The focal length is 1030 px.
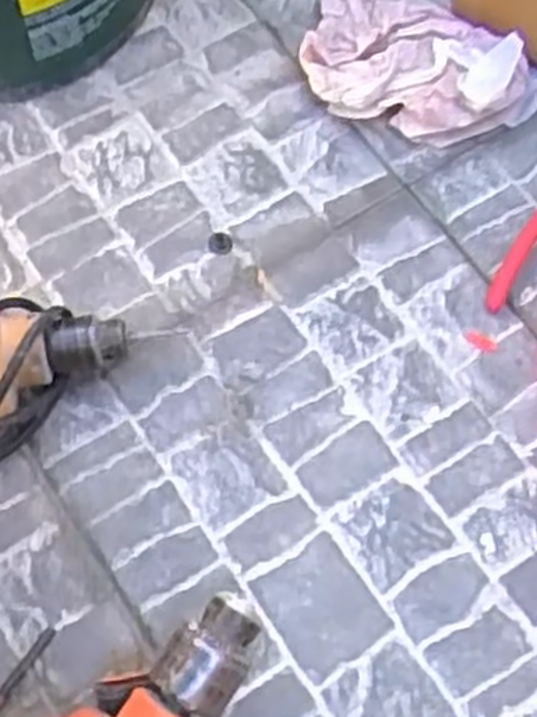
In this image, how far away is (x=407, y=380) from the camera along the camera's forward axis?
636 mm

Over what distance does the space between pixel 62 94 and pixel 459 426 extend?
0.359 metres

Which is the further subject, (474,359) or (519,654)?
(474,359)

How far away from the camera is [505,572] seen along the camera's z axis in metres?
0.587

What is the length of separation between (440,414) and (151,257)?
21.1 centimetres

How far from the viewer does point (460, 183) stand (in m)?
0.696

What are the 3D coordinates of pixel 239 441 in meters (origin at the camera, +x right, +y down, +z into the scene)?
(-0.018, 0.050, 0.619)

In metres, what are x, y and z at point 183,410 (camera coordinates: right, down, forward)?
(-0.052, 0.032, 0.626)

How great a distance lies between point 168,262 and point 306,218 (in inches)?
3.83

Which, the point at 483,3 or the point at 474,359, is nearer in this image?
the point at 474,359

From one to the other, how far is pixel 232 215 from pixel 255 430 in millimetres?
151

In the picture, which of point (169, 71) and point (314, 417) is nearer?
point (314, 417)

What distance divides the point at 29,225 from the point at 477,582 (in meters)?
0.364

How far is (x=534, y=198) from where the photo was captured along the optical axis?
69.1 centimetres

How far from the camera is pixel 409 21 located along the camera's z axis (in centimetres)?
71.0

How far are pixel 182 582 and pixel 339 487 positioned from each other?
107 mm

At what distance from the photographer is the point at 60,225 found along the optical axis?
2.226 ft

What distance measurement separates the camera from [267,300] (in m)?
0.657

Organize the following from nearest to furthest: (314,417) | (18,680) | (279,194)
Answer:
1. (18,680)
2. (314,417)
3. (279,194)

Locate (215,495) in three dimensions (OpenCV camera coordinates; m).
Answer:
(-0.031, 0.081, 0.606)

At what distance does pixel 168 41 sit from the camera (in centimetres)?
74.4

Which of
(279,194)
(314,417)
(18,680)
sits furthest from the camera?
(279,194)

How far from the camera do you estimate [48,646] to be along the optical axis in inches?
22.27
